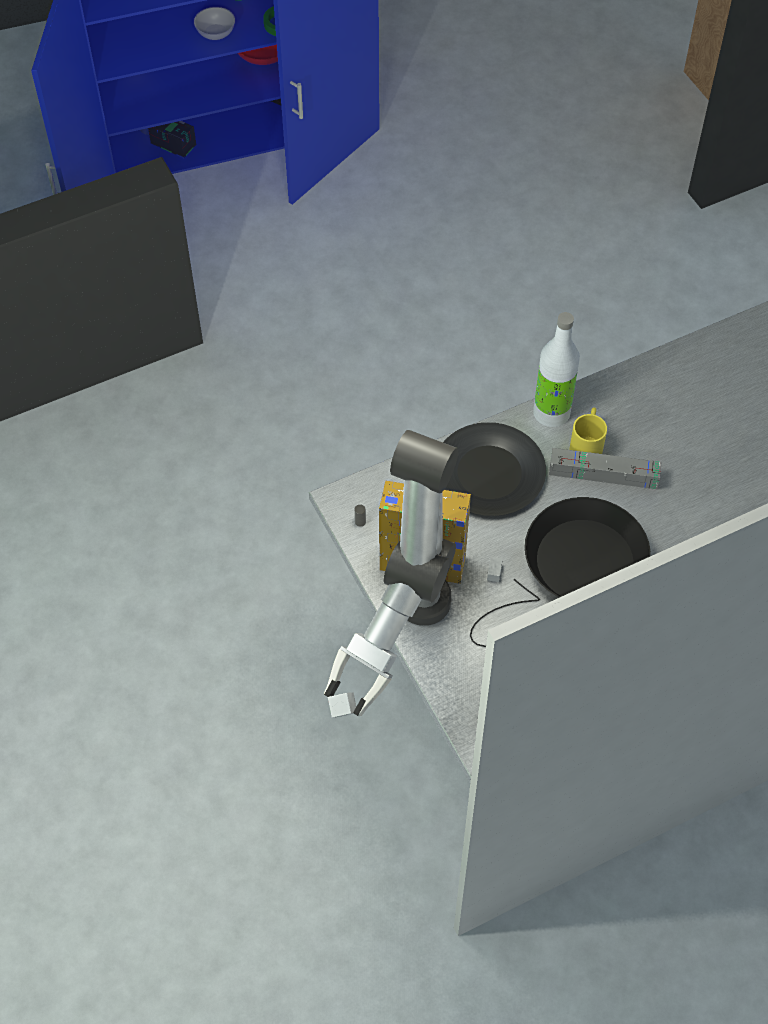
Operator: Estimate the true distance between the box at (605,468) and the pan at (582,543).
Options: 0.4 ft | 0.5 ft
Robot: 0.5 ft
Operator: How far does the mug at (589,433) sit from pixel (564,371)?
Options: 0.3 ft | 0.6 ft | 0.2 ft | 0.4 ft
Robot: 0.6 ft
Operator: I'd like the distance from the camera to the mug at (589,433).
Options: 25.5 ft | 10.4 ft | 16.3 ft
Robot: 10.4 ft
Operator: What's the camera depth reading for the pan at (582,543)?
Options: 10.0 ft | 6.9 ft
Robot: 10.0 ft
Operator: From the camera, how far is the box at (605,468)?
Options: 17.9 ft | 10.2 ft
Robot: 10.2 ft
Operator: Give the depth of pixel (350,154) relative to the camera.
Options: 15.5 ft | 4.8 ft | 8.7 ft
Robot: 15.5 ft
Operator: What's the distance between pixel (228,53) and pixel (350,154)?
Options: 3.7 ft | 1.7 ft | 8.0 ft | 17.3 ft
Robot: 1.7 ft
